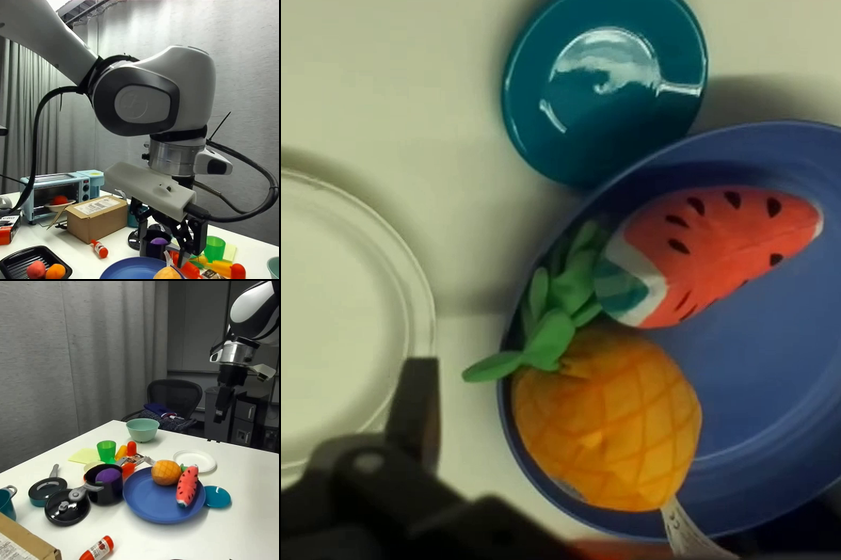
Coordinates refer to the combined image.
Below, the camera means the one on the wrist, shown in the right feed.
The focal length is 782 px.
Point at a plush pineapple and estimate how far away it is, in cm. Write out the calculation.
Location: (609, 423)
Edge pixels: (526, 295), (682, 481)
Span in the image = √((682 − 526)² + (481 − 295)²) = 243 px
Actual span ≈ 11.6 cm
Distance from the camera = focal length × actual span ÷ span in the image = 782 × 11.6 ÷ 243 = 37.3 cm
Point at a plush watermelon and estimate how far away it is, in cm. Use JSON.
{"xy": [715, 252], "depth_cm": 35.1}
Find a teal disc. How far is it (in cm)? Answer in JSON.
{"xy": [604, 60], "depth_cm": 35.7}
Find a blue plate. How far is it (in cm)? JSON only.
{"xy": [803, 380], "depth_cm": 46.5}
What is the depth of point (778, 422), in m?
0.476
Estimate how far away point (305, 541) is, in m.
0.111
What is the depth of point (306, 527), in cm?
11.1
